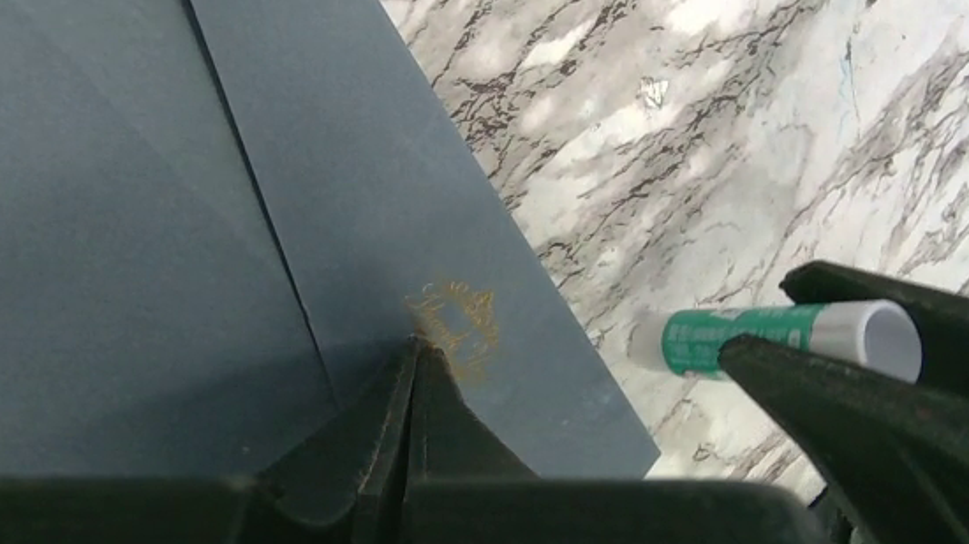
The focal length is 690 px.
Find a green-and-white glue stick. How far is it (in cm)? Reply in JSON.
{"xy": [871, 333], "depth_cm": 13.9}
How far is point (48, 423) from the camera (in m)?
0.109
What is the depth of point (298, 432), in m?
0.141
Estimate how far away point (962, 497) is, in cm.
13.1
